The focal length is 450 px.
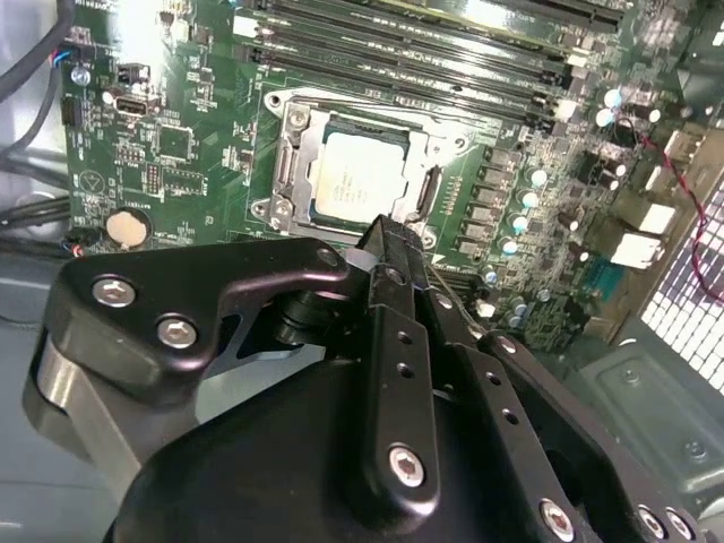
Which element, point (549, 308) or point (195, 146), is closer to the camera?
point (195, 146)

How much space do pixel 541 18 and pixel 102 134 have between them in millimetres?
217

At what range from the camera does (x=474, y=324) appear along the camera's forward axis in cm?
13.1

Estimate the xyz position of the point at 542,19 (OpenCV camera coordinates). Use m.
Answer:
(0.085, -0.116, 0.206)

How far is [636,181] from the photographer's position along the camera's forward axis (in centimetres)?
24.0

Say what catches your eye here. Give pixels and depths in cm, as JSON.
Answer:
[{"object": "cpu", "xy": [360, 172], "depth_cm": 22.7}, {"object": "metal-framed socket", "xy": [285, 170], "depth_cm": 22.6}]

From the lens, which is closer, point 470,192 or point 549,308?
point 470,192

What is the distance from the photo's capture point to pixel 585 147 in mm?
236

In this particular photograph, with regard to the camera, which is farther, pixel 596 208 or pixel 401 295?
pixel 596 208

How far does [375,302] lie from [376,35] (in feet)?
0.49

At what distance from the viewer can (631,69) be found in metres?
0.22

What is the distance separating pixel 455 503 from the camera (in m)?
0.07

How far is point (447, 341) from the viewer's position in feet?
0.36

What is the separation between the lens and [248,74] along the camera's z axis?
8.27 inches

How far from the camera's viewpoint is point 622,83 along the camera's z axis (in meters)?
0.22

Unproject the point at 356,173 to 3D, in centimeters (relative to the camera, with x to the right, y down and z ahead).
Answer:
(-0.2, -4.8, 22.7)

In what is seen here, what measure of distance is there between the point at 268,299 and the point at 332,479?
0.146 feet

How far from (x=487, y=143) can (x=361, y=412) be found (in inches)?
7.59
